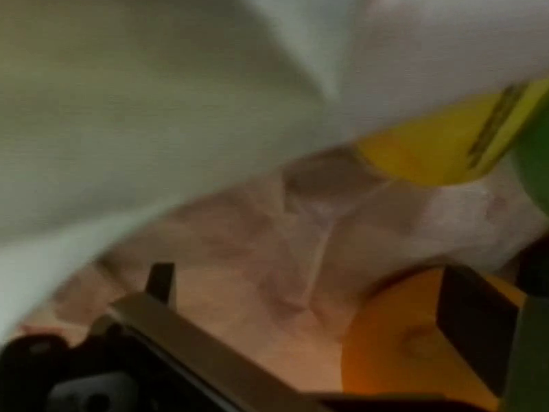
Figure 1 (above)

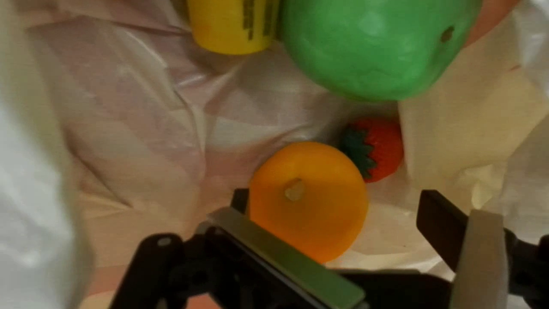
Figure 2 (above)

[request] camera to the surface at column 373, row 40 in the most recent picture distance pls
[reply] Roughly 11.3 cm
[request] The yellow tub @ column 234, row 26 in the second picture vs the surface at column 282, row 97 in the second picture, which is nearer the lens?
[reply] The yellow tub @ column 234, row 26 in the second picture
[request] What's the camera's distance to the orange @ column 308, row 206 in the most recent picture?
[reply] Roughly 17.9 cm
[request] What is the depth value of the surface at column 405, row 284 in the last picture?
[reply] Roughly 8.9 cm
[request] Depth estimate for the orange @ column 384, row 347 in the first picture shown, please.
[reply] Roughly 18.1 cm
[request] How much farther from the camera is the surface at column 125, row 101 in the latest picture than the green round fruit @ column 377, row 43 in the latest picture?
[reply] Roughly 4.5 cm
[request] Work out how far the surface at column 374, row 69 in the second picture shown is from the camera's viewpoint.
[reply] Roughly 12.0 cm
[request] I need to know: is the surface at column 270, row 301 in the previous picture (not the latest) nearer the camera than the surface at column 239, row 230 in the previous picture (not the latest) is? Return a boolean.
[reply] False
